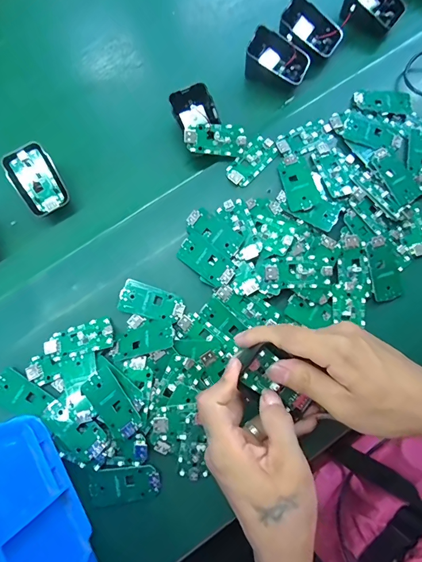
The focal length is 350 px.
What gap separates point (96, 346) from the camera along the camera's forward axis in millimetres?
334

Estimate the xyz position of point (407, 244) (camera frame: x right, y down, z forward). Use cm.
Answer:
(20.3, -3.8, 36.7)

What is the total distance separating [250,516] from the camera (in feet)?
0.768

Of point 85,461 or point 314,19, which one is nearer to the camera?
point 85,461

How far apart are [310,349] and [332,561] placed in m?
0.292

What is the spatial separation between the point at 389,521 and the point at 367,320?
0.212 meters

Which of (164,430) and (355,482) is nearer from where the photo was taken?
(164,430)

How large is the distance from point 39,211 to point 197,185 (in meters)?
0.165

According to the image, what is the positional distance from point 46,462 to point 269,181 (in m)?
0.343

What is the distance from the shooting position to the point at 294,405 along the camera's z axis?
0.287 metres

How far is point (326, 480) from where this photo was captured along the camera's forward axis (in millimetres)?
426

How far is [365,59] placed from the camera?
1.458 feet

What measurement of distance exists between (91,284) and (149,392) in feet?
0.413

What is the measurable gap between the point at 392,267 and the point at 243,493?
25.3 centimetres

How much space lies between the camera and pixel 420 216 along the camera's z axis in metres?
0.372

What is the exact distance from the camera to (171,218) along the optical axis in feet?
1.233

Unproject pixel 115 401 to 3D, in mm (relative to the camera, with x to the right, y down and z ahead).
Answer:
(-85, 108, 315)

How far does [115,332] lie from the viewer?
1.140 ft

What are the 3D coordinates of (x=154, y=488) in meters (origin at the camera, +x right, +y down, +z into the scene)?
(-0.050, 0.187, 0.319)

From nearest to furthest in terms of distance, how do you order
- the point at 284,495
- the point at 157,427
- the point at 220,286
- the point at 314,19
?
1. the point at 284,495
2. the point at 157,427
3. the point at 220,286
4. the point at 314,19

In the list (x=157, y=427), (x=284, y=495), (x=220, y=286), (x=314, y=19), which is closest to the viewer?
(x=284, y=495)

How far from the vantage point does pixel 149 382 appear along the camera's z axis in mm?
328
